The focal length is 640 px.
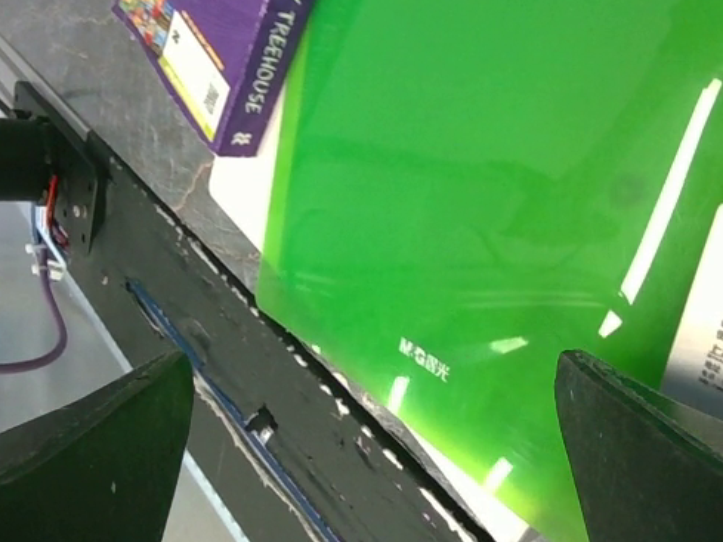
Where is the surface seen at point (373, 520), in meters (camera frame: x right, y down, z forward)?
(0.005, 0.104, 0.263)

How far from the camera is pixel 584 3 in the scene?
0.16 metres

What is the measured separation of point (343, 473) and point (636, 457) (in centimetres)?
19.2

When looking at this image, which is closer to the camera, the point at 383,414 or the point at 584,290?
the point at 584,290

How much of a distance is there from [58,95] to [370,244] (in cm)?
39.0

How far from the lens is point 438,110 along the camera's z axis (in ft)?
0.67

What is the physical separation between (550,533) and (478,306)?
66 millimetres

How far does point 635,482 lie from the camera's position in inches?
3.96

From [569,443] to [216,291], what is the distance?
0.24 metres

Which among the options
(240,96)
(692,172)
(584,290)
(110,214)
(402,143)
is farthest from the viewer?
(110,214)

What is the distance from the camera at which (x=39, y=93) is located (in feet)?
1.76

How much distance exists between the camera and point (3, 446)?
0.295ft

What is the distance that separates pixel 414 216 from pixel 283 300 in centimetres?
9.3

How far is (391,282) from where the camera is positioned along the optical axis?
0.733 ft

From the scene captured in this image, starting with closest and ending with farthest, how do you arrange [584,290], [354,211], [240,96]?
[584,290], [354,211], [240,96]

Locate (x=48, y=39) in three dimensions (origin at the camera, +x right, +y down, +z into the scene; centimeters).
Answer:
(-25.0, -18.5, 52.0)

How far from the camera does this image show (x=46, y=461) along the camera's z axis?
84mm

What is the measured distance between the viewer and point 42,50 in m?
0.54

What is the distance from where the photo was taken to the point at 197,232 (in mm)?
359

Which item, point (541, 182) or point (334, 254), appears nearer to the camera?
point (541, 182)

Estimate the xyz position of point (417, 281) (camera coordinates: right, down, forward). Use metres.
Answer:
(0.019, 0.004, 0.213)

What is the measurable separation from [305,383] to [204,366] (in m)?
0.09
